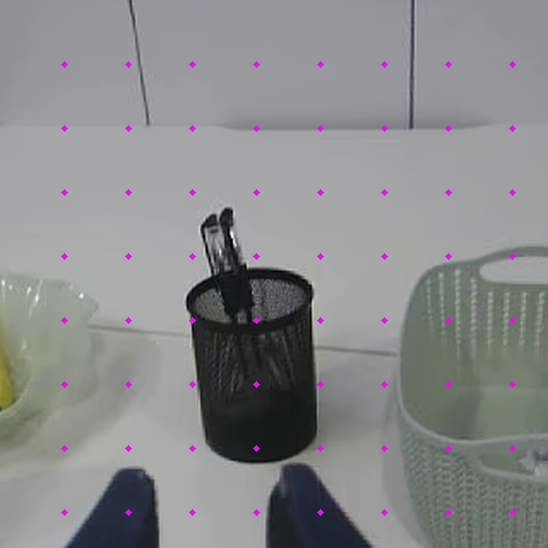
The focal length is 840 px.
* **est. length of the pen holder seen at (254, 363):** 13.0cm.
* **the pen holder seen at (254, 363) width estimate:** 7.6cm.
